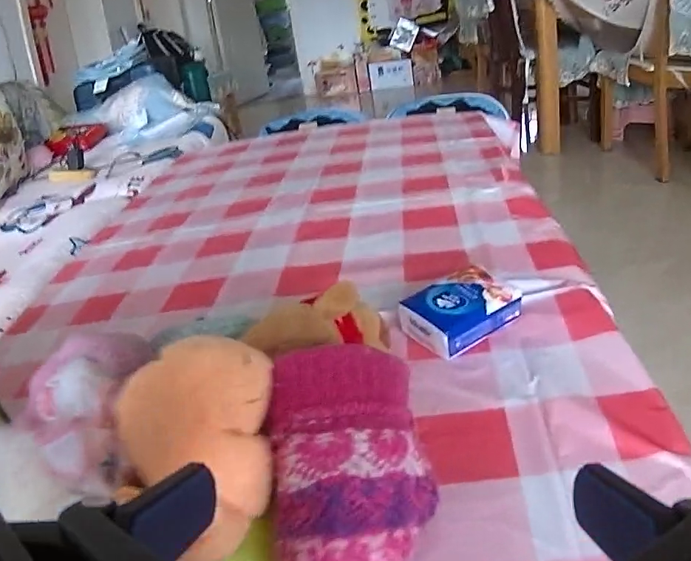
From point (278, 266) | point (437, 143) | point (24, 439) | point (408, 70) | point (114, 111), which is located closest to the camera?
point (24, 439)

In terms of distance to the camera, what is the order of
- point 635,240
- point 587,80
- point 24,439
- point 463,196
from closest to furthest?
point 24,439
point 463,196
point 635,240
point 587,80

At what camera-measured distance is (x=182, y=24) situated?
3.76 meters

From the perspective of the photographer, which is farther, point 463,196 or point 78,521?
point 463,196

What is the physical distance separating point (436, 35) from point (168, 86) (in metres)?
2.61

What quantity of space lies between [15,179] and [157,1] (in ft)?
8.61

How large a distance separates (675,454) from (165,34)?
3.23 m

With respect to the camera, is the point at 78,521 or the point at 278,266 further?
the point at 278,266

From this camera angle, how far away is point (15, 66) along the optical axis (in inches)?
72.53

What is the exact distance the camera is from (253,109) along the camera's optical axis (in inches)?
166.02

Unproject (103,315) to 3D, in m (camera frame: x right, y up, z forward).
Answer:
(-0.229, -0.028, 0.485)

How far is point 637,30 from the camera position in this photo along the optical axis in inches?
60.68

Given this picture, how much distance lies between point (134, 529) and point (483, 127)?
33.19 inches

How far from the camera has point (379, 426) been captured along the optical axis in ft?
0.70

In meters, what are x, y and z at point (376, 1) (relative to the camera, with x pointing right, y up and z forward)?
(0.187, 2.089, 3.756)

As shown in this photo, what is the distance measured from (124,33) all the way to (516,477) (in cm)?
328.6

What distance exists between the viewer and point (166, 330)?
0.43 m

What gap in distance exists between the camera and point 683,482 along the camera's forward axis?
0.22 meters

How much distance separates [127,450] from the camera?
20.6 cm

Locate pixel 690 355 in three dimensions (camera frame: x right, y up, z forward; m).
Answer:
(0.662, -0.132, 0.908)

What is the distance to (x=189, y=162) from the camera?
3.065 ft

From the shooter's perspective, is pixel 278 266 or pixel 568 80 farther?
pixel 568 80

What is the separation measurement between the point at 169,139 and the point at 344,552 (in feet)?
5.22
